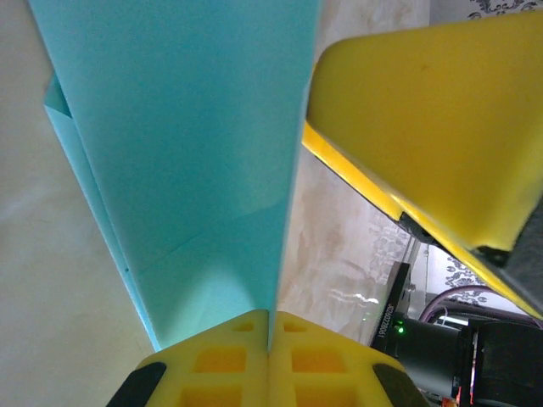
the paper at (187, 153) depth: 82 millimeters
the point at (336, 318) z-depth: 209 millimeters
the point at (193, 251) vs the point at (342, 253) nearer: the point at (193, 251)
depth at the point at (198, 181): 87 millimeters
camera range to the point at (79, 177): 65 millimeters
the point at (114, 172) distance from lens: 68 millimeters
